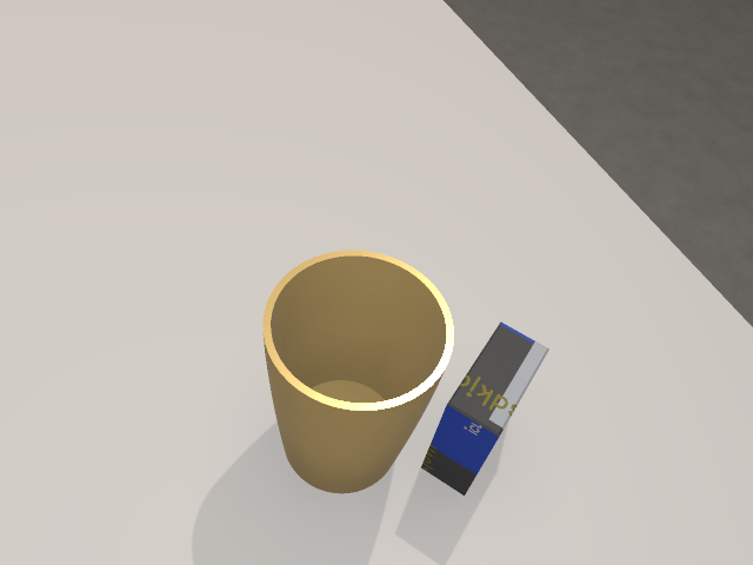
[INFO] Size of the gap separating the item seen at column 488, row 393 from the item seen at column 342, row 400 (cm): 0.6
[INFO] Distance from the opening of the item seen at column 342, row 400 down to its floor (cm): 8.0
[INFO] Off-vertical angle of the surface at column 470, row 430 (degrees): 0
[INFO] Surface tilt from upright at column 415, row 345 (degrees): 4
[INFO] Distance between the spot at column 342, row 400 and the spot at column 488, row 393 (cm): 7.5
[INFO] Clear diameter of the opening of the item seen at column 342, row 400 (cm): 5.9
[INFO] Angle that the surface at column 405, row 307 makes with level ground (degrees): 87
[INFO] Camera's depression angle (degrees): 52
